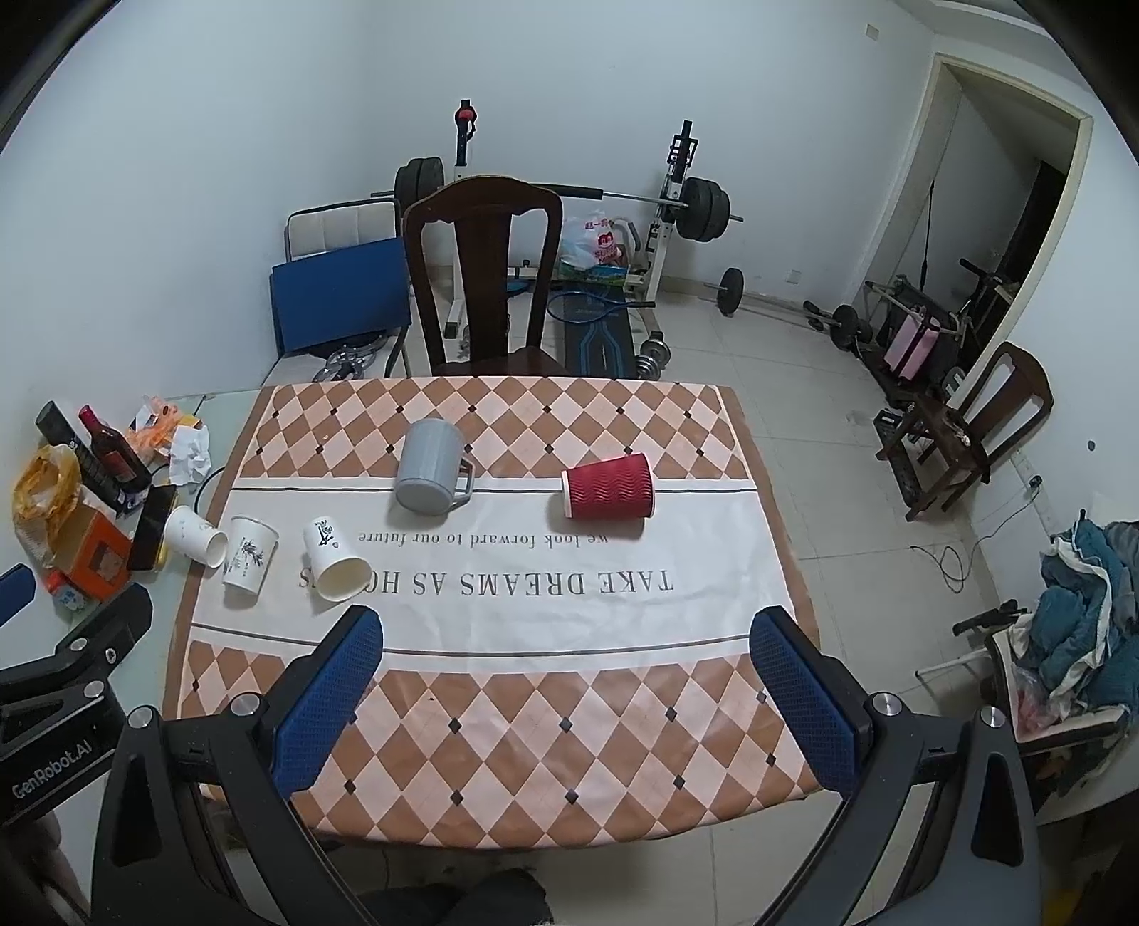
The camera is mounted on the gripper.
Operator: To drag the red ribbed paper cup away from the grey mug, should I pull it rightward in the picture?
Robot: yes
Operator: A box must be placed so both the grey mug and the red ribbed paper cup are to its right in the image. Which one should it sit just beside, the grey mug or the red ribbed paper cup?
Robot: the grey mug
